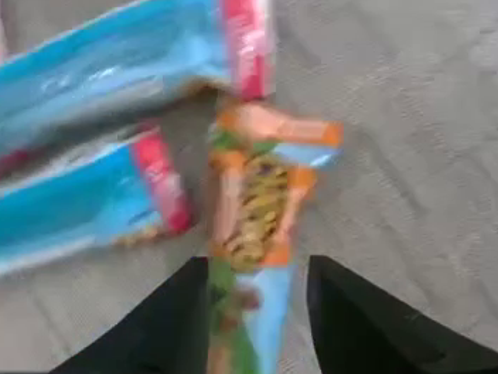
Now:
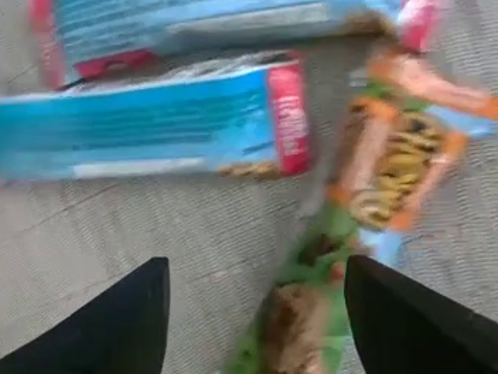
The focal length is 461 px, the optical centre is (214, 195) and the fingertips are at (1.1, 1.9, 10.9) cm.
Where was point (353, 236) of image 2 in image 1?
[233, 283]
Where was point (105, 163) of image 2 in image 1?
[9, 260]
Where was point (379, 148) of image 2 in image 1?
[237, 195]
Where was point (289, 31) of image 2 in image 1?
[141, 105]
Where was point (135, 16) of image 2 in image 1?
[6, 120]
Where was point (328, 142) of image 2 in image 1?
[202, 196]
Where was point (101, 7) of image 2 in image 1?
out of view
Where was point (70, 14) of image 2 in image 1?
out of view
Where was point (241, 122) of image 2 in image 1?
[118, 196]
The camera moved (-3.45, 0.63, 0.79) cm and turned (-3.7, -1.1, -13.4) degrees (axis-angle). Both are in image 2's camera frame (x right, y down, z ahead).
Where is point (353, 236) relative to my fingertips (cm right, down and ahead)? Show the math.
Match in image 1: (233, 283)
Lens distortion: small
Without the rotation = (233, 283) rotated by (3.7, 1.1, 13.4) degrees = (224, 256)
Parallax in x = 224 - 353 = -129 px
Pixels from centre = 224 - 214 = 10 px
Depth = (focal length · move right - pixels from centre · move ahead) / parallax = (461 · (-3.45) - 10 · 0.79) / (-129) = (-1590.45 - 7.9) / (-129) = -1598.35 / (-129) = 12.4 cm
Right of the camera = (x - centre x) · depth / focal length = (353 - 214) · 12.4 / 461 = 3.7 cm
Down from the camera = (y - centre y) · depth / focal length = (236 - 195) · 12.4 / 461 = 1.1 cm
From the fingertips = (right, down, depth) - fingertips = (3.7, 1.1, 12.4) - (1.1, 1.9, 10.9) = (2.6, -0.8, 1.5) cm
Between the fingers? no
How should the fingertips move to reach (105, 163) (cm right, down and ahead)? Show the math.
Match in image 1: (9, 260)
Lens distortion: small
Without the rotation = (9, 260) rotated by (3.7, 1.1, 13.4) degrees = (14, 182)
Parallax in x = 14 - 105 = -91 px
Pixels from centre = 14 - 214 = -200 px
Depth = (focal length · move right - pixels from centre · move ahead) / parallax = (461 · (-3.45) - (-200) · 0.79) / (-91) = (-1590.45 - (-158)) / (-91) = -1432.45 / (-91) = 15.7 cm
Right of the camera = (x - centre x) · depth / focal length = (105 - 214) · 15.7 / 461 = -3.7 cm
Down from the camera = (y - centre y) · depth / focal length = (163 - 195) · 15.7 / 461 = -1.1 cm
From the fingertips = (right, down, depth) - fingertips = (-3.7, -1.1, 15.7) - (1.1, 1.9, 10.9) = (-4.8, -3.0, 4.8) cm
Between the fingers? no
